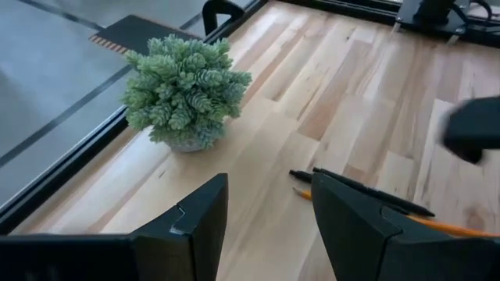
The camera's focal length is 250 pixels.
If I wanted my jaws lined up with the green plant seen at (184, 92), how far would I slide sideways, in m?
0.085 meters to the left.
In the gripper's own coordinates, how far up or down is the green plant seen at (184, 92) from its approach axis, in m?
Move 0.012 meters up.
